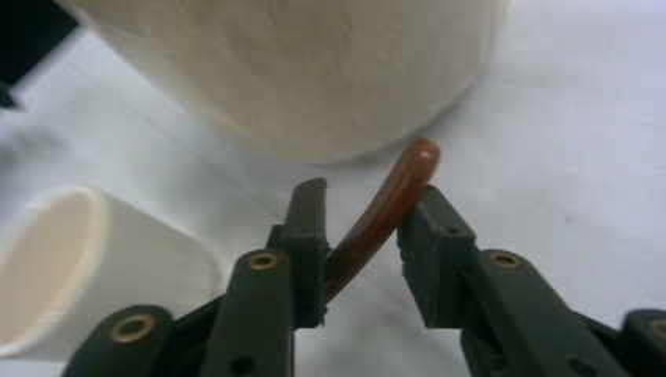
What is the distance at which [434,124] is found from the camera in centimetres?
16.5

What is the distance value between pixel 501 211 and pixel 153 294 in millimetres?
141

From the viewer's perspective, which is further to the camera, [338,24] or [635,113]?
[635,113]

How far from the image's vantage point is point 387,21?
9.8 cm

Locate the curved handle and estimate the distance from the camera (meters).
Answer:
(404,176), 0.088 meters

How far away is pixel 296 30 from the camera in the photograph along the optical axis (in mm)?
92

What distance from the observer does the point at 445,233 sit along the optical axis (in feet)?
0.240

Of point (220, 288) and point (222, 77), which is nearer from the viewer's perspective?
point (222, 77)

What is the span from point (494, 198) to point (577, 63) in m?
0.076

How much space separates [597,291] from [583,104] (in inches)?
3.06

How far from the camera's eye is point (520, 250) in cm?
12.7

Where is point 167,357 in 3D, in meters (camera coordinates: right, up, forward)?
(-0.027, -0.028, 0.055)

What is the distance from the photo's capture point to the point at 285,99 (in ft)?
0.378

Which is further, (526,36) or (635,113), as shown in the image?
(526,36)

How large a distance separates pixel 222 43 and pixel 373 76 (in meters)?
0.047

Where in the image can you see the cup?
(71, 259)

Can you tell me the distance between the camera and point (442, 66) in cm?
12.3

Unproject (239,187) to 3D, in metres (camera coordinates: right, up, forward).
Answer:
(-0.053, 0.000, 0.197)

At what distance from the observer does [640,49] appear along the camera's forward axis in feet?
0.473
